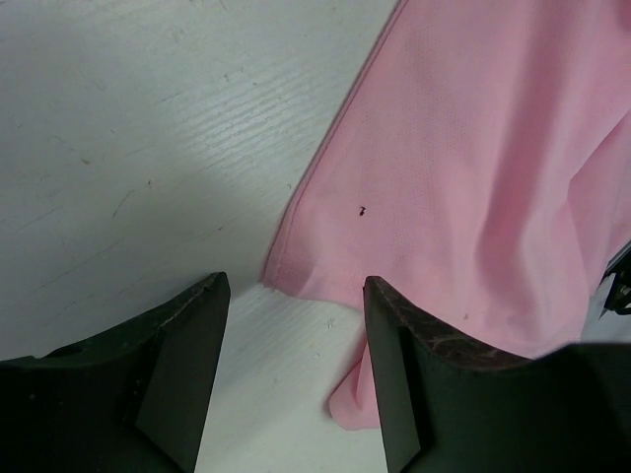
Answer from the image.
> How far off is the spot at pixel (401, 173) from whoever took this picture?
17.9 cm
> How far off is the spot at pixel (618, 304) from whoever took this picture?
46.9 cm
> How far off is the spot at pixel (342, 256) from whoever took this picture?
18.2 cm
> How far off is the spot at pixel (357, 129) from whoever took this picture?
15.8 cm
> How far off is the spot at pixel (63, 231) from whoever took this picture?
11.5 cm
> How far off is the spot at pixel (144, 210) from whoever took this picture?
12.6 cm
